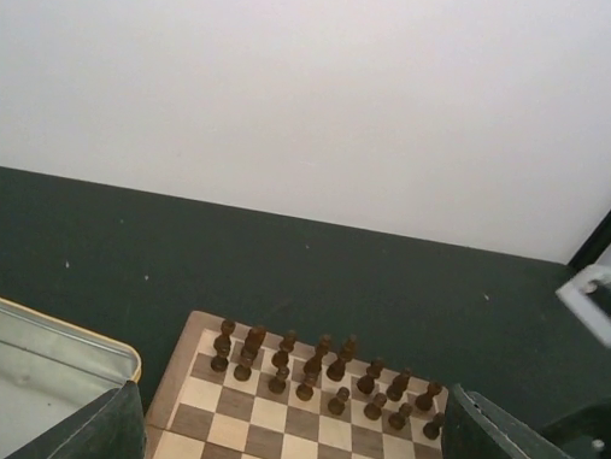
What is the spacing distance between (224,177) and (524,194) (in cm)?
54.5

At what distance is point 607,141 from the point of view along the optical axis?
2.767 ft

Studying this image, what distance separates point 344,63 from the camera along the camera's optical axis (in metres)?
0.667

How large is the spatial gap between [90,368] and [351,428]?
9.29 inches

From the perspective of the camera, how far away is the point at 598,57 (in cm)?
74.5

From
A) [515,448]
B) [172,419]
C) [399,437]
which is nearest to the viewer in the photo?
[515,448]

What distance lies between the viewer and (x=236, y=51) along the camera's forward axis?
62.8 cm

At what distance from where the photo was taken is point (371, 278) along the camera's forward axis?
0.682m

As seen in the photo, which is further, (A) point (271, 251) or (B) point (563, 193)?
(B) point (563, 193)

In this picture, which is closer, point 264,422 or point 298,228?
point 264,422

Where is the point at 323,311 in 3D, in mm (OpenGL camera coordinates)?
(22, -102, -585)

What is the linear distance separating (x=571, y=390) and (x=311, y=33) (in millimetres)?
581

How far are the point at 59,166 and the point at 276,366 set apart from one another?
1.463 ft

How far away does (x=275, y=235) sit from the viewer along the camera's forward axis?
697 millimetres

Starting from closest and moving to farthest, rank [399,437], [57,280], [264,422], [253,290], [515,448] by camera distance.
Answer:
[515,448] < [264,422] < [399,437] < [57,280] < [253,290]

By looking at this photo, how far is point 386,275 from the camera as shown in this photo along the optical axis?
0.703 m

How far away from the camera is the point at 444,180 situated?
819 mm

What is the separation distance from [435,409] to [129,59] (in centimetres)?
55.2

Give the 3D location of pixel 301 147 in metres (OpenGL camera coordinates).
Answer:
(-0.006, 0.124, -0.728)

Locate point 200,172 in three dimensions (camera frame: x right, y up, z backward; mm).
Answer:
(-159, 85, -716)

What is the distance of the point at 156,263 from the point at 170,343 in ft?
0.422

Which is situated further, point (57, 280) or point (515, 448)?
point (57, 280)

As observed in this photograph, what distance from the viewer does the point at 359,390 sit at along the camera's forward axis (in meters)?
0.461
